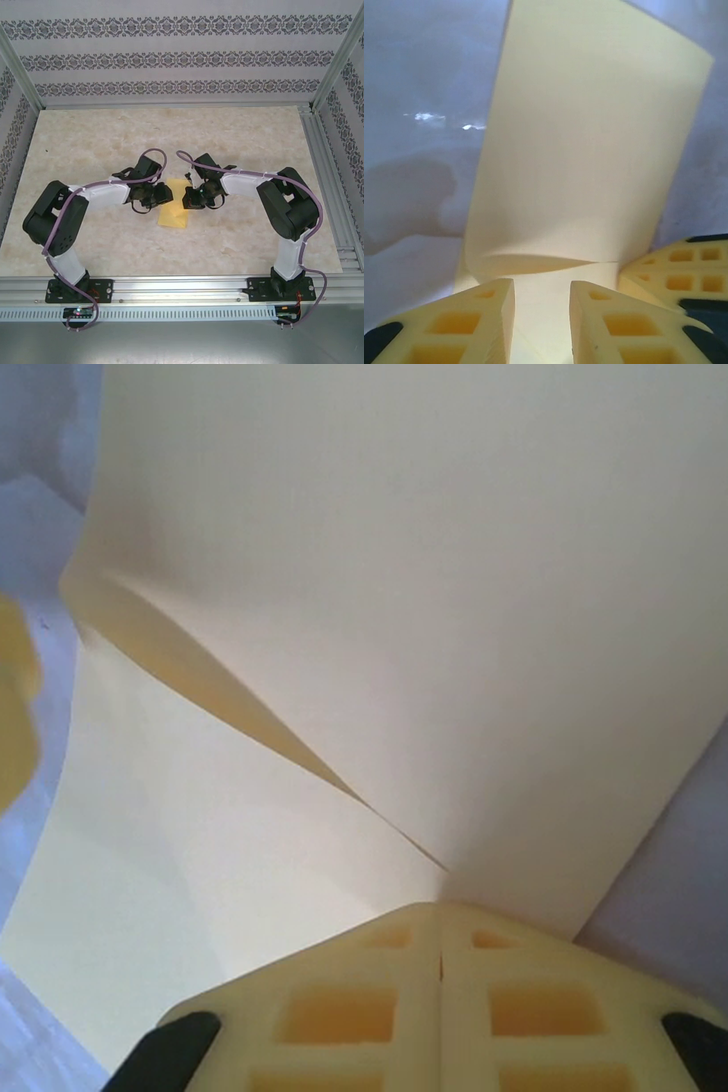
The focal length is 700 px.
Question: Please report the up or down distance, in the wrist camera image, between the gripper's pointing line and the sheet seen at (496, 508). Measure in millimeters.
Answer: up by 56

